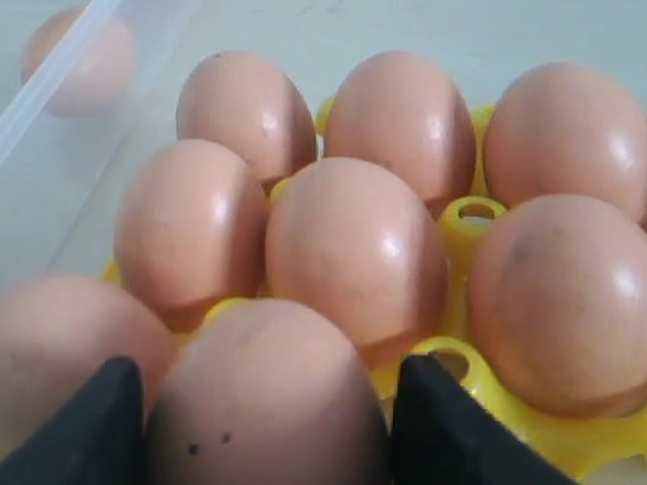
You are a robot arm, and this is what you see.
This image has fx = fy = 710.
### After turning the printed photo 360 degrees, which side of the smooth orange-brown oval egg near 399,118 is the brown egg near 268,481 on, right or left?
Left.

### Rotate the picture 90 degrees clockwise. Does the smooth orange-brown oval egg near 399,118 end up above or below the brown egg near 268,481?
Below.

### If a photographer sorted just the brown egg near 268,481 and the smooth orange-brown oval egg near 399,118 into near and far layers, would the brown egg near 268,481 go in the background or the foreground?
The foreground.

